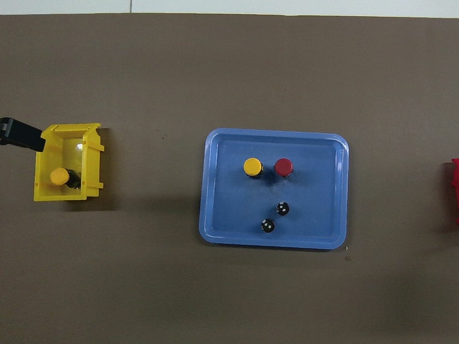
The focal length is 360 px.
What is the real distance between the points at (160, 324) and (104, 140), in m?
0.44
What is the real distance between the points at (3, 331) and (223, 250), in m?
0.52
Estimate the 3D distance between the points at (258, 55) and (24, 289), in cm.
76.7
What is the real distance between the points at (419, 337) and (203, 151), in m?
0.65
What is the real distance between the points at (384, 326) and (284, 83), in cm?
61.3
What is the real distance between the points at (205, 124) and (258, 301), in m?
0.43
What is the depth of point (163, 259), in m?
0.84
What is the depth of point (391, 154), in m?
0.86
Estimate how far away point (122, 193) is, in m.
0.85
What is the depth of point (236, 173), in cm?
85.1
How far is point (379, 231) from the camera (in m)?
0.84
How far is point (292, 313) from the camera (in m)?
0.82
